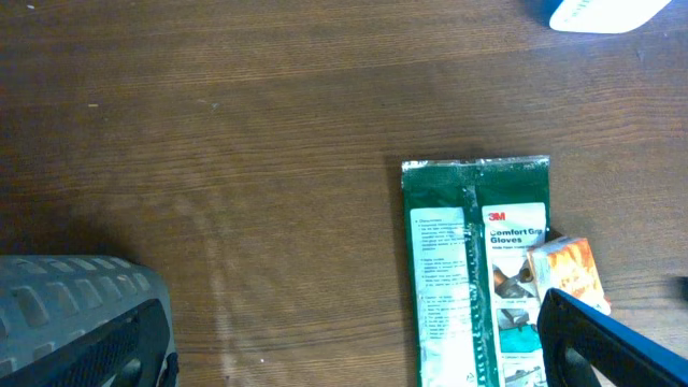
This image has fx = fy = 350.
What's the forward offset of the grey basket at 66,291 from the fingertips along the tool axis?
10.1 cm
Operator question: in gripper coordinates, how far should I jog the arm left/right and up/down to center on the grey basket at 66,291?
18.0 cm left, then 8.2 cm down
